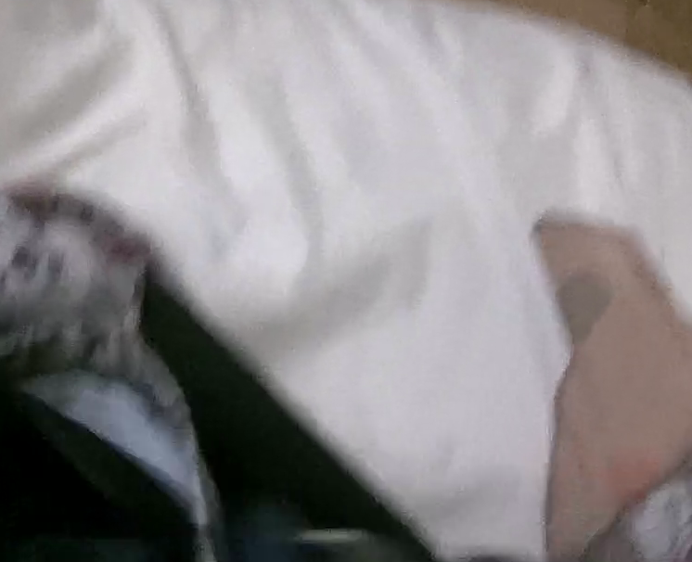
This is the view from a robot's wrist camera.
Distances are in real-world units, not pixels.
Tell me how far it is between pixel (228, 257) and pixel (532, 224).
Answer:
approx. 127mm
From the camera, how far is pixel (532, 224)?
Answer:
approx. 275mm
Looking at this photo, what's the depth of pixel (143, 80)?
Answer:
approx. 242mm
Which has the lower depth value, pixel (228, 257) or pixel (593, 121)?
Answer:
pixel (228, 257)
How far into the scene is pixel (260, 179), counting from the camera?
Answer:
approx. 242mm
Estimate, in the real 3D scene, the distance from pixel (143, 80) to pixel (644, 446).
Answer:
approx. 246mm
